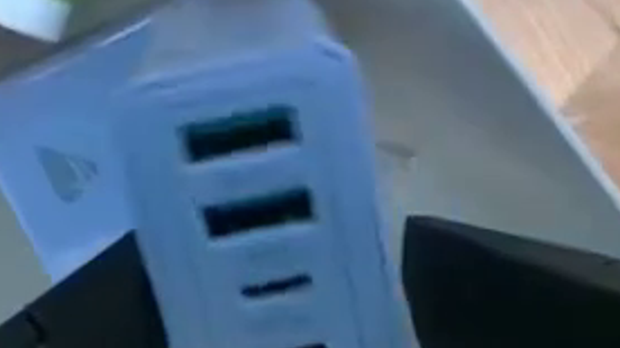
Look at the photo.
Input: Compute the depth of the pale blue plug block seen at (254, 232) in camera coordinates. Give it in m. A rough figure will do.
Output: about 0.08 metres
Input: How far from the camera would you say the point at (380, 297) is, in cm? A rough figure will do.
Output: about 9 centimetres
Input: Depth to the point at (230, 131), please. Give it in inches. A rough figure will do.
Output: about 3 inches
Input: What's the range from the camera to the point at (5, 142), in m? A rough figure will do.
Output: about 0.13 metres
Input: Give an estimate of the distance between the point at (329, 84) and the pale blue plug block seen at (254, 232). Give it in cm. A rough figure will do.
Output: about 2 centimetres
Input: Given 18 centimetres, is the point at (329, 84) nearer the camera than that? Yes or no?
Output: yes
